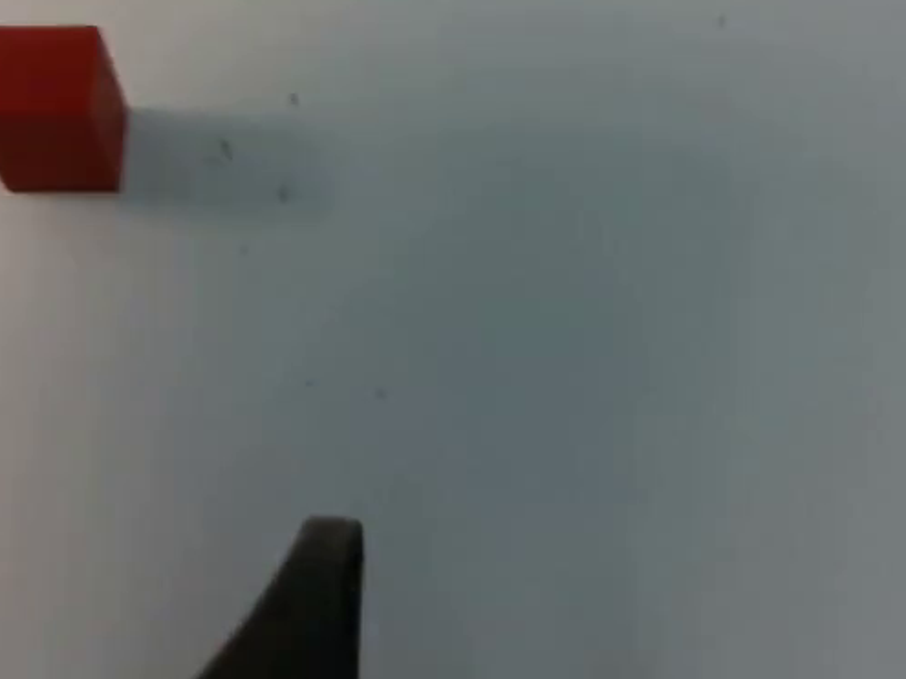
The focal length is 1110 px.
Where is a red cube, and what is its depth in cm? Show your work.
Location: (48, 105)
Opposite edges: (47, 26), (47, 191)
Apparent span = 191 - 26 = 165 px
True span ≈ 7.0 cm
Depth = focal length × true span / apparent span = 1110 × 7.0 / 165 = 47.1 cm
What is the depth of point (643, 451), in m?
0.427
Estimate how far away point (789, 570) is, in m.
0.403
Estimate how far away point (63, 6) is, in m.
0.553
